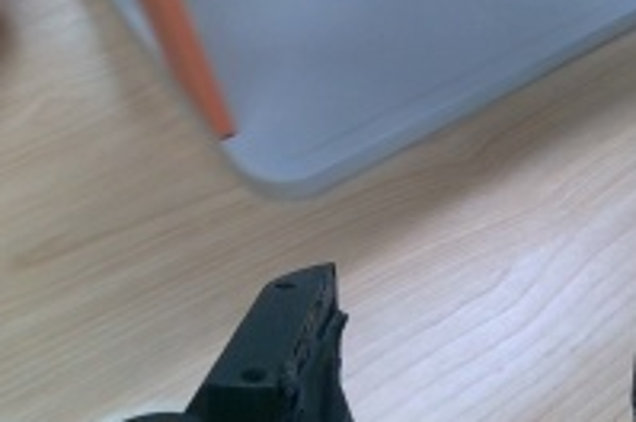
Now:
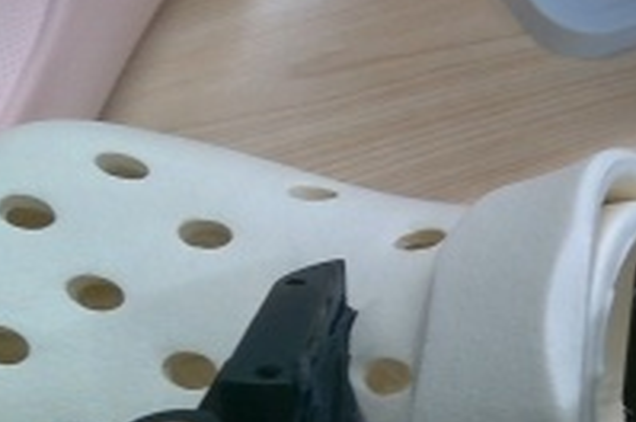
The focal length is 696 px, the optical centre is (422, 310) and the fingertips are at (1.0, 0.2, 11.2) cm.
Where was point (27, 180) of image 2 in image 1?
out of view
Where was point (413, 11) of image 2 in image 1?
[134, 181]
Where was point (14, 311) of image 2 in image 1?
out of view
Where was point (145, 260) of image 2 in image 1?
out of view
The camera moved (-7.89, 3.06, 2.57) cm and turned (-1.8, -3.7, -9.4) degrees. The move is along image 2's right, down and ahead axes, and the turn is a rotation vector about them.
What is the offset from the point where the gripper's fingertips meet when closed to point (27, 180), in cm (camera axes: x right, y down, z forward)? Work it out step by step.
Same point in image 1: out of view, so can't triangulate
Depth by eye ~ 12.1 cm
Right of the camera = (x - centre x) * depth / focal length = (27 - 422) * 12.1 / 696 = -6.9 cm
Down from the camera = (y - centre y) * depth / focal length = (180 - 310) * 12.1 / 696 = -2.3 cm
Offset = (right, down, depth) - fingertips = (-6.9, -2.3, 12.1) - (1.0, 0.2, 11.2) = (-7.9, -2.5, 0.9) cm
Between the fingers? no
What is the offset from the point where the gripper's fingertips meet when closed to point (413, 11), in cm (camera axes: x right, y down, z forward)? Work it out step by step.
Same point in image 1: (134, 181)
Lens distortion: small
Corrected for the turn = (134, 181) rotated by (1.8, 3.7, 9.4) degrees = (209, 120)
Parallax in x = 209 - 413 = -204 px
Pixels from centre = 209 - 422 = -213 px
Depth = (focal length * move right - pixels from centre * move ahead) / parallax = (696 * (-7.89) - (-213) * 2.57) / (-204) = (-5491.44 - (-547.41)) / (-204) = -4944.03 / (-204) = 24.2 cm
Right of the camera = (x - centre x) * depth / focal length = (413 - 422) * 24.2 / 696 = -0.3 cm
Down from the camera = (y - centre y) * depth / focal length = (11 - 310) * 24.2 / 696 = -10.4 cm
Offset = (right, down, depth) - fingertips = (-0.3, -10.4, 24.2) - (1.0, 0.2, 11.2) = (-1.3, -10.6, 13.0) cm
Between the fingers? no
